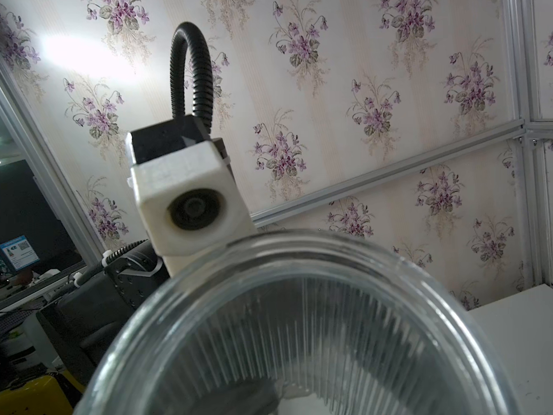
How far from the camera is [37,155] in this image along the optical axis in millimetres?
632

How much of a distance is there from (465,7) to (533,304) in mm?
644

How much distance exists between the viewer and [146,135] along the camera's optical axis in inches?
4.37

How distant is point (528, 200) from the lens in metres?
0.605

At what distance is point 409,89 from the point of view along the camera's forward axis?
56.9 cm

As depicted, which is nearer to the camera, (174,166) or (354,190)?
(174,166)

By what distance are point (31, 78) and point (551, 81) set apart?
1.051m

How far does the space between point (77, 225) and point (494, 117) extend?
37.73 inches

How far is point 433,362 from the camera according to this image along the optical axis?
0.255ft

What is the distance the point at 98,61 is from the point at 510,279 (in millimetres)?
1089

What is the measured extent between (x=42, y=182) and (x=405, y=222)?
2.664 ft

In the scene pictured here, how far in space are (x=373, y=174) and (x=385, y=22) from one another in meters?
0.290

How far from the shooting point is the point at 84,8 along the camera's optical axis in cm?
57.0

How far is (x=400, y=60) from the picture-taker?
1.822 ft

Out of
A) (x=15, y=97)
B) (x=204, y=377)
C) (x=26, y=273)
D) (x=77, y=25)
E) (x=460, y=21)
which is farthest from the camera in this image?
(x=26, y=273)

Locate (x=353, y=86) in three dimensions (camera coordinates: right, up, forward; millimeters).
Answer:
(169, 243, 576)

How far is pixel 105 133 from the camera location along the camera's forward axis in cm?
63.4

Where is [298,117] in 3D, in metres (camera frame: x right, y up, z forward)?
(0.052, 0.184, 0.600)

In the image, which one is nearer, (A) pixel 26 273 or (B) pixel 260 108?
(B) pixel 260 108

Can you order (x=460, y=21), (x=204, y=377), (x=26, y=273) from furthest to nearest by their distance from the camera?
(x=26, y=273) > (x=460, y=21) > (x=204, y=377)

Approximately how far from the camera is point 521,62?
0.518 m

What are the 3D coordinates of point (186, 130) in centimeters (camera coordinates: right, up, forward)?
(-3.4, 2.7, 11.0)

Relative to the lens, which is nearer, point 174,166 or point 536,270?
point 174,166
